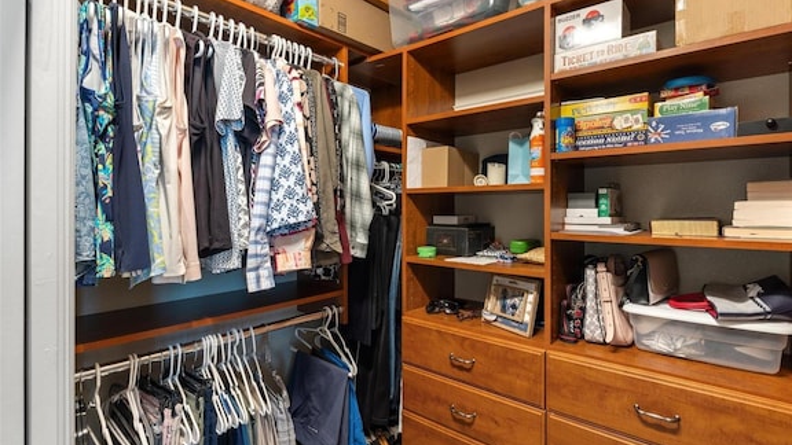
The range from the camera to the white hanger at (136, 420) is 1.3 m.
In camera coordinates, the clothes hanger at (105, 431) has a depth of 1.3 m.
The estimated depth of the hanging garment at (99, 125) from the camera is 1.2 m.
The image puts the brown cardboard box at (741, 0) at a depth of 1.2 m.
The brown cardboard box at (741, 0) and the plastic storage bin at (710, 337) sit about 0.9 m from each other.
